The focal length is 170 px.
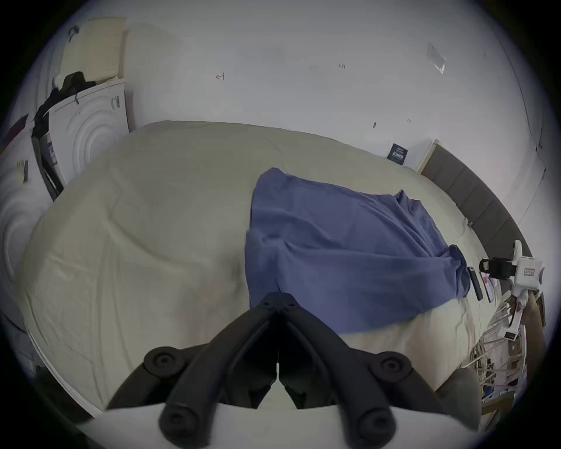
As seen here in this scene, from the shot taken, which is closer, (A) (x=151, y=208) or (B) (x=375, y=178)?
(A) (x=151, y=208)

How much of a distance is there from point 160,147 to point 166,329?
589 millimetres

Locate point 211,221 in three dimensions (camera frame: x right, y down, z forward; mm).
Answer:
(-123, -6, 280)

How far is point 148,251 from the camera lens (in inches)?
8.26

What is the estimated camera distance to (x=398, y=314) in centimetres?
21.1

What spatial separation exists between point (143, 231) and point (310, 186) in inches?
14.70

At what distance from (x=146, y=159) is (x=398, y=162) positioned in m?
1.56

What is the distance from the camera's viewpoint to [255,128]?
75.3 cm

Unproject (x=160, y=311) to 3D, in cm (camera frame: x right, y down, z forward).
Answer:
(-15.8, 11.4, 16.1)

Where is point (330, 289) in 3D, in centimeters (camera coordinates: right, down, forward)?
(7.5, 9.7, 23.1)

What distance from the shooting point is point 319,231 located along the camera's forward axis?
0.966 ft

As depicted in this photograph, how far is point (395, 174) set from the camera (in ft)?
2.44

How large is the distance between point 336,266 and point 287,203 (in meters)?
0.16

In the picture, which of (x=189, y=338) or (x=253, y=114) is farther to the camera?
(x=253, y=114)

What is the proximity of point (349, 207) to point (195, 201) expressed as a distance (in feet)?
1.11

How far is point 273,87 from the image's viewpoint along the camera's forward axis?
0.72 metres

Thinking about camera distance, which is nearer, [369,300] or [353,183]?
[369,300]

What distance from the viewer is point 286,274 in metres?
0.23

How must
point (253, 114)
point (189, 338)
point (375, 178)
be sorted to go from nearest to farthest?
point (189, 338)
point (375, 178)
point (253, 114)

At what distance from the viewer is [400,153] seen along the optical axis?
3.310 feet

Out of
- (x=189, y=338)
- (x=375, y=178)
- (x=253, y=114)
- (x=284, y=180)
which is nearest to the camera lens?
(x=189, y=338)

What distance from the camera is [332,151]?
2.305 feet

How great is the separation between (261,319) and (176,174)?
0.41 metres
